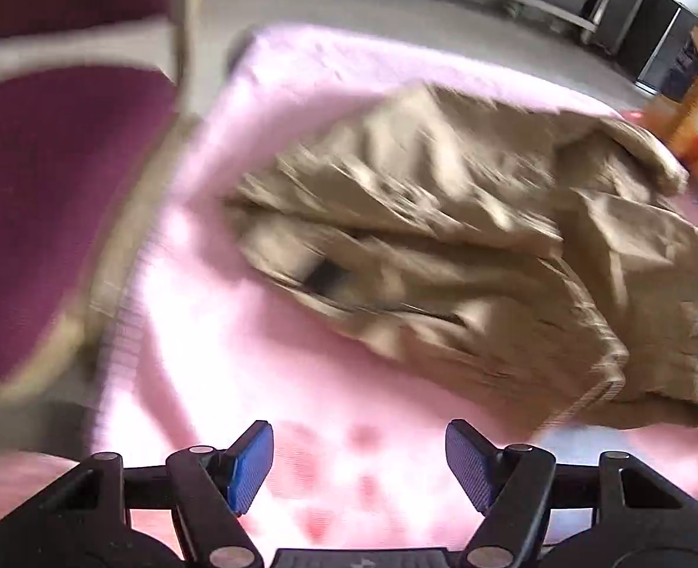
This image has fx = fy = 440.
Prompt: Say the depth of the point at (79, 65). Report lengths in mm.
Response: 327

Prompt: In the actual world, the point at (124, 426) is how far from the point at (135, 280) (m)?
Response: 0.100

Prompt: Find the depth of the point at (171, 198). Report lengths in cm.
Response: 31.5

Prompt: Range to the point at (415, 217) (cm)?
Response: 28.6

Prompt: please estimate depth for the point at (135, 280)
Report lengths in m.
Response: 0.270

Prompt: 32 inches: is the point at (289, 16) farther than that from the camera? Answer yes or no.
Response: Yes

